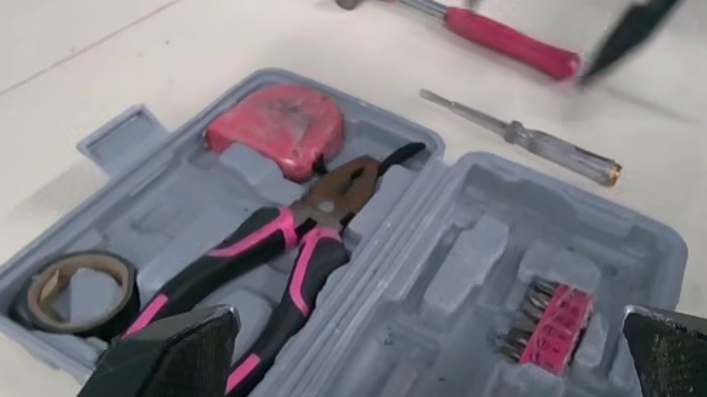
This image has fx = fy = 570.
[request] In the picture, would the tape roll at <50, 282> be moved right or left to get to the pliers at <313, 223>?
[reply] Right
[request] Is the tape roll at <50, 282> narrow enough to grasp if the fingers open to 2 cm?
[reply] Nope
